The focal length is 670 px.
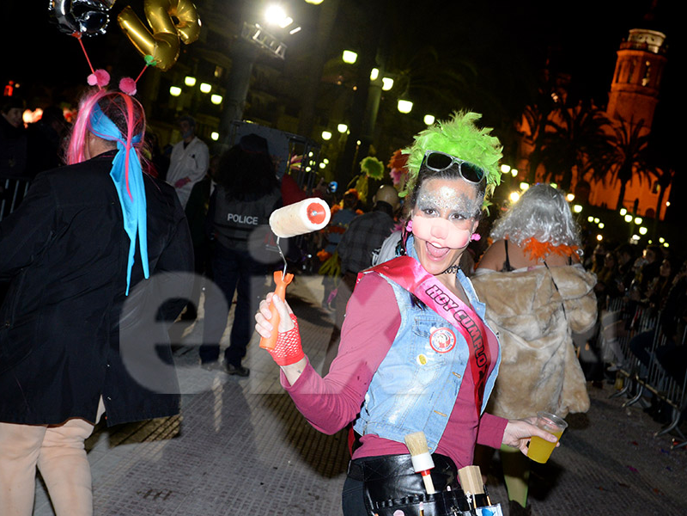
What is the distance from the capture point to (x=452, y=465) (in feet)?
6.94

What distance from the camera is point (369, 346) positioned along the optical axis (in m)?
2.01

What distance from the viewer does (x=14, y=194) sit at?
8464 mm

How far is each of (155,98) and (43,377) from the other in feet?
188

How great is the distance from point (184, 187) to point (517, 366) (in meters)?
5.94

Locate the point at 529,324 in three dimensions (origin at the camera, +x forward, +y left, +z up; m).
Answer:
(4.19, -1.17, -0.42)

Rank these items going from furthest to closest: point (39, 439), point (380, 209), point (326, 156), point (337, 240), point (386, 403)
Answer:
point (326, 156) → point (337, 240) → point (380, 209) → point (39, 439) → point (386, 403)

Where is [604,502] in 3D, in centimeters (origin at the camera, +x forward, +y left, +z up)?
(554, -218, -204)

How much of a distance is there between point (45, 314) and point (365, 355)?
140 cm

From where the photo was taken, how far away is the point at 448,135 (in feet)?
8.15

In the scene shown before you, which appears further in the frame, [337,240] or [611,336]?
[337,240]

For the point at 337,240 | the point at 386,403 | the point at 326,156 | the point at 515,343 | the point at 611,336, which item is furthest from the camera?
the point at 326,156

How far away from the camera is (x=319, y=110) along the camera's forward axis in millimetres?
50504

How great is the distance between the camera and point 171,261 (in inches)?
124

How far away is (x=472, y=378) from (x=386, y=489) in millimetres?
470

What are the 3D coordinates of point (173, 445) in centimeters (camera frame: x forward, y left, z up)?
(493, 125, -138)

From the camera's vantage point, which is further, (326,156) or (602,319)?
(326,156)

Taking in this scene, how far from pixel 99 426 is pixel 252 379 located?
2.07m

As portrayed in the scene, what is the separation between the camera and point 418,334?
82.8 inches

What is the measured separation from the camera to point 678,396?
27.2 feet

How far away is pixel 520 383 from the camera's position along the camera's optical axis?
4.26 m

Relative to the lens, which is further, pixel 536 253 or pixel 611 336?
pixel 611 336

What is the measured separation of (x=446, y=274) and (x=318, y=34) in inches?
836
